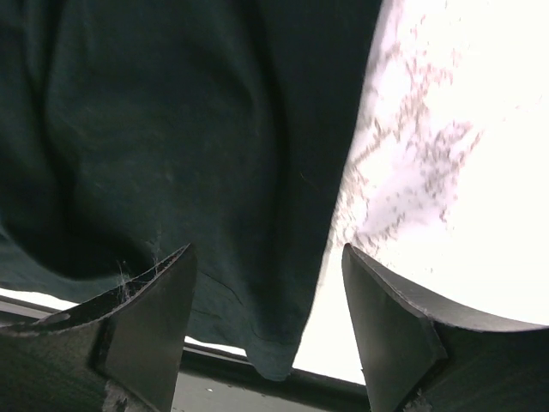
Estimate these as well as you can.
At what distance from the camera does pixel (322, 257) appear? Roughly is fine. That's 6 inches.
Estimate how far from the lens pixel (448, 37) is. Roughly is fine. The camera is 4 inches from pixel (448, 37).
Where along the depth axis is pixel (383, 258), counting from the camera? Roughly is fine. It's roughly 6 inches from the lens.
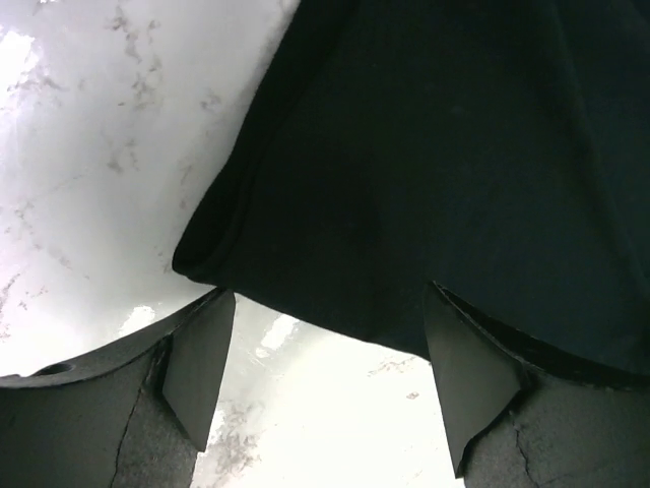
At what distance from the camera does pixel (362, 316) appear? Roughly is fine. That's 8 inches.
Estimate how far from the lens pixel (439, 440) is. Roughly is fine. The camera is 11 inches from pixel (439, 440).
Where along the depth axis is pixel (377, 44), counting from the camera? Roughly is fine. It's roughly 6 inches from the lens.
